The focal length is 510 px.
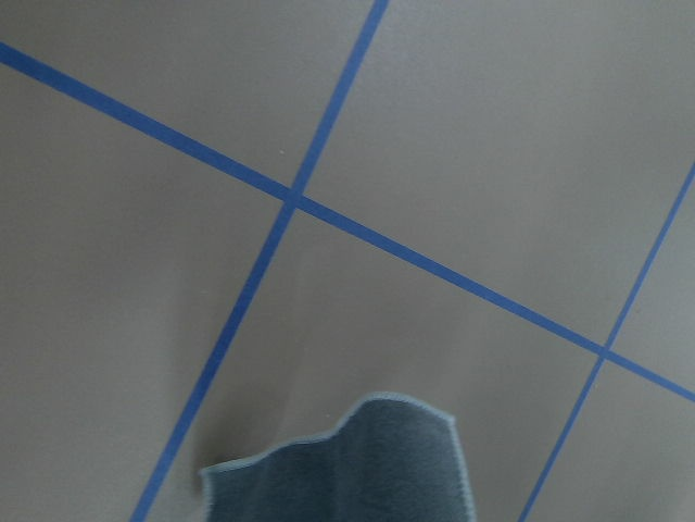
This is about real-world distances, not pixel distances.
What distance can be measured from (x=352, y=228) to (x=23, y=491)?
0.929 feet

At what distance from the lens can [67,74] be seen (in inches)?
11.31

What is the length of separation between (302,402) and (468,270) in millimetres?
180

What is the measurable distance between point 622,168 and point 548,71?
136 mm

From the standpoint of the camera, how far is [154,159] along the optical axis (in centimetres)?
31.6

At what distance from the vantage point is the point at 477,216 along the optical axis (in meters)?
0.432

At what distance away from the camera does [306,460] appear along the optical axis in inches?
14.15

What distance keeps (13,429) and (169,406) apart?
94 mm

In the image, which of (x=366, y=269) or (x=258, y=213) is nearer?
(x=258, y=213)

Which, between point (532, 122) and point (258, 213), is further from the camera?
point (532, 122)

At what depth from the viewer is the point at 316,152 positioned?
14.15 inches

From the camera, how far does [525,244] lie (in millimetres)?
461

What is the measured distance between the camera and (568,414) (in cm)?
54.3

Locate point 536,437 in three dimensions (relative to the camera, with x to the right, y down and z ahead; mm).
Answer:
(198, 182, 529)

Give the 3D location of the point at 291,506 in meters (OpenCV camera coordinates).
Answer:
(-0.038, 0.164, 0.341)

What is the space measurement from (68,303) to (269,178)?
0.493 ft

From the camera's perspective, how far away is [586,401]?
550 millimetres

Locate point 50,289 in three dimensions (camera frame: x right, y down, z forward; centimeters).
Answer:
(-18.2, 1.6, 30.8)

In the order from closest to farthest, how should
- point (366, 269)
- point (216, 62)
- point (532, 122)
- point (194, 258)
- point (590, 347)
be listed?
point (216, 62)
point (194, 258)
point (366, 269)
point (532, 122)
point (590, 347)

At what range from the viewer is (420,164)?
397mm

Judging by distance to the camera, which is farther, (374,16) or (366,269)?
(366,269)

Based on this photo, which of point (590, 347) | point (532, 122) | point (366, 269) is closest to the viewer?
point (366, 269)

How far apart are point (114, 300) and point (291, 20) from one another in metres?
0.216
